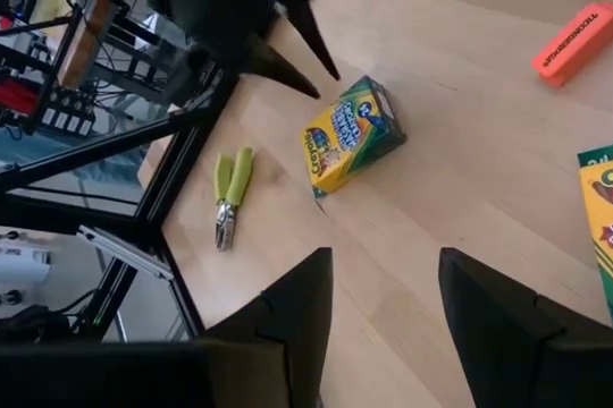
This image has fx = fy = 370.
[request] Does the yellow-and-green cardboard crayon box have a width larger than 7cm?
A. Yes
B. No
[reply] A
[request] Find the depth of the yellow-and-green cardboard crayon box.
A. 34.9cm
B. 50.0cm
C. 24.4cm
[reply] A
